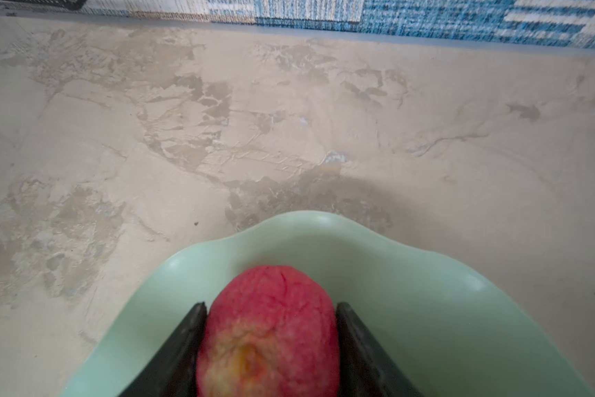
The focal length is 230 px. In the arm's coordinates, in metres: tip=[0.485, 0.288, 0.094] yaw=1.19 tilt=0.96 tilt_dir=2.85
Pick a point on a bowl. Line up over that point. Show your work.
Bowl: at (463, 341)
Where the gripper would land: (269, 320)
Gap right in the image ~ 0.082 m
Gap up in the image ~ -0.008 m
Image right, in the arm's axes = (cos(yaw), sin(yaw)) = (cos(1.19), sin(1.19)) = (0.372, 0.928)
Image up, in the arm's axes = (-sin(yaw), cos(yaw)) = (-0.928, 0.372)
Move = gap right * image right + gap up * image up = 0.082 * (0.372, 0.928) + (-0.008) * (-0.928, 0.372) = (0.038, 0.073) m
Target = tip + move = (0.485, 0.288) + (0.038, 0.073) = (0.523, 0.361) m
Distance to move = sqrt(0.038**2 + 0.073**2) = 0.082 m
Lined up before the move (within 0.02 m)? 0.082 >= 0.02, so no
